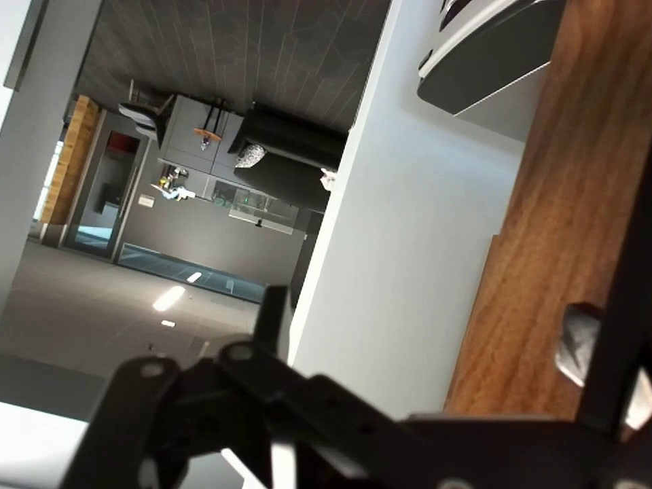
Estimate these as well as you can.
Guess how far pixel (328, 220) is from the lens. (Unit: centimeters) 100 centimetres
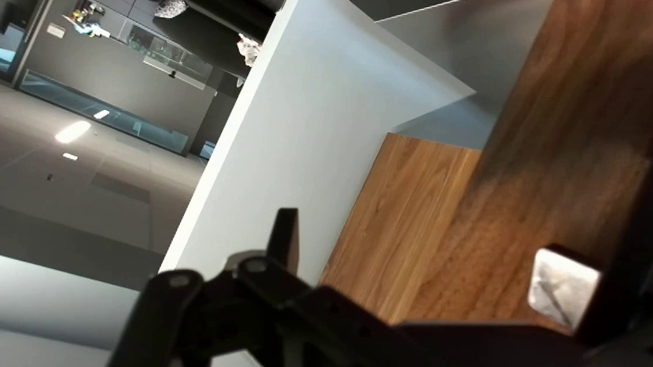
Guess how far the lighter wood panel @ (405, 213) is from the lens. (Unit: centimeters) 80 centimetres
